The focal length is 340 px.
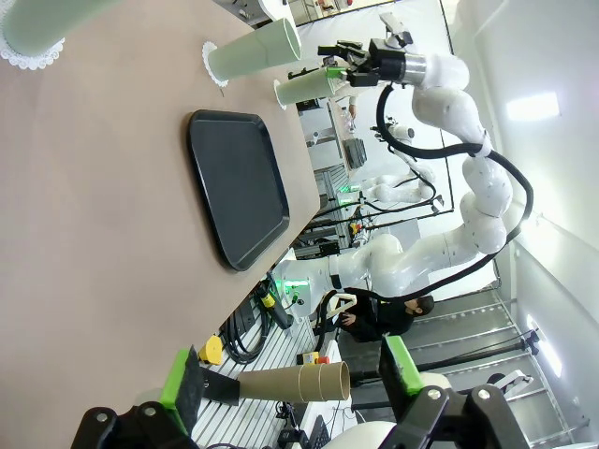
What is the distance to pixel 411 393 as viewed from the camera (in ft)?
0.343

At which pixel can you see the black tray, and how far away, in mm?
(239, 187), 601 mm

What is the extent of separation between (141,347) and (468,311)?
4345 mm

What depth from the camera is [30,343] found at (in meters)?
0.186

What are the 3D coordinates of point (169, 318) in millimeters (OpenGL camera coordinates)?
(-139, -98, -356)

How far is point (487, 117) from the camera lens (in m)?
3.414

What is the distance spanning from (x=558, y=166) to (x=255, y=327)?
307.9 centimetres

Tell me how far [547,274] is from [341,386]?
3445mm

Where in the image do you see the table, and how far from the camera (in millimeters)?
[94, 263], 269 millimeters

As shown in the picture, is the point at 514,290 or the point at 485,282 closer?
the point at 485,282

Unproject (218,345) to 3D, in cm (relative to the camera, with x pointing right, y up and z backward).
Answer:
(-15.1, -22.9, -64.6)

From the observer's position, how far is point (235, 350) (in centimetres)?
72.7

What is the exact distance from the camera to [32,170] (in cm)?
21.4

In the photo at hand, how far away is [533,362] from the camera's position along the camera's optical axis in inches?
109.97

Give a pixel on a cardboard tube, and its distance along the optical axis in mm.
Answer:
(291, 382), 654 mm

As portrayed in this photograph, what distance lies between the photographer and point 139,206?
1.131 feet

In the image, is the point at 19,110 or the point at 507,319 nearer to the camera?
the point at 19,110

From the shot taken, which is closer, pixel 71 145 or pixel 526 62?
pixel 71 145

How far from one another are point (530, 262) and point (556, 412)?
5.818 feet

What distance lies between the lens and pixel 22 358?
17.5cm
